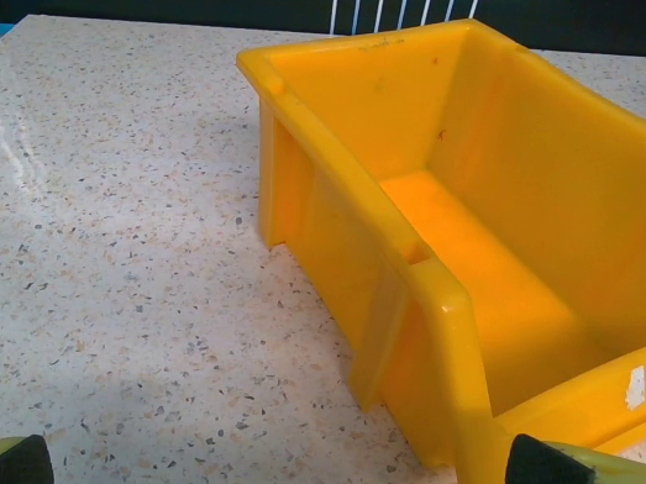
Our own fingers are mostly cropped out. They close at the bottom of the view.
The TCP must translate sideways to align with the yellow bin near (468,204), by 9.6 centimeters right.
